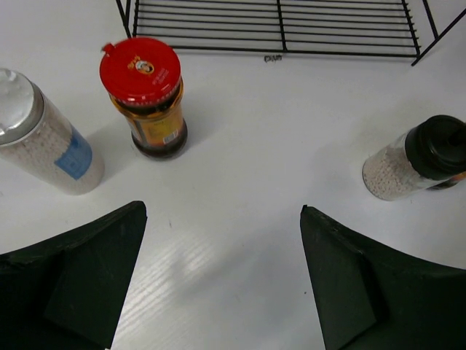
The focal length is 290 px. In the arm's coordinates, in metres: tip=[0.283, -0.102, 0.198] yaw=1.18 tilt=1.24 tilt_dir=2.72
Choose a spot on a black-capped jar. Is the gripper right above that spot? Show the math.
Black-capped jar: pixel (419, 157)
Going straight down, the gripper lands at: (212, 250)
Gap right in the picture ≈ 0.197 m
Gap up in the picture ≈ 0.081 m
Picture right, in the arm's axes = (cos(yaw), sin(yaw)) = (cos(1.18), sin(1.18)) = (0.381, 0.925)
Picture up, in the arm's axes = (-sin(yaw), cos(yaw)) = (-0.925, 0.381)
Move = gap right × picture right + gap up × picture up = 0.197 × (0.381, 0.925) + 0.081 × (-0.925, 0.381) = (0.000, 0.213) m
New position = tip + move = (0.283, -0.102) + (0.000, 0.213) = (0.283, 0.111) m
Length of the move = √(0.000² + 0.213²) = 0.213 m
Lined up (within 0.02 m)? 0.213 ≥ 0.02, so no
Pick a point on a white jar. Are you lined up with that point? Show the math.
White jar: pixel (44, 138)
Going straight down, the gripper lands at: (212, 250)
Gap right in the picture ≈ -0.137 m
Gap up in the picture ≈ 0.068 m
Picture right, in the arm's axes = (cos(yaw), sin(yaw)) = (cos(1.18), sin(1.18)) = (0.381, 0.925)
Picture up, in the arm's axes = (-sin(yaw), cos(yaw)) = (-0.925, 0.381)
Move = gap right × picture right + gap up × picture up = -0.137 × (0.381, 0.925) + 0.068 × (-0.925, 0.381) = (-0.115, -0.101) m
New position = tip + move = (0.283, -0.102) + (-0.115, -0.101) = (0.168, -0.203) m
Length of the move = √((-0.115)² + (-0.101)²) = 0.153 m
Lined up (within 0.02 m)? 0.153 ≥ 0.02, so no
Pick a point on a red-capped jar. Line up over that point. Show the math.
Red-capped jar: pixel (145, 95)
Going straight down, the gripper lands at: (212, 250)
Gap right in the picture ≈ -0.060 m
Gap up in the picture ≈ 0.104 m
Picture right, in the arm's axes = (cos(yaw), sin(yaw)) = (cos(1.18), sin(1.18)) = (0.381, 0.925)
Picture up, in the arm's axes = (-sin(yaw), cos(yaw)) = (-0.925, 0.381)
Move = gap right × picture right + gap up × picture up = -0.060 × (0.381, 0.925) + 0.104 × (-0.925, 0.381) = (-0.119, -0.016) m
New position = tip + move = (0.283, -0.102) + (-0.119, -0.016) = (0.164, -0.118) m
Length of the move = √((-0.119)² + (-0.016)²) = 0.120 m
Already lined up (within 0.02 m)? 0.120 ≥ 0.02, so no
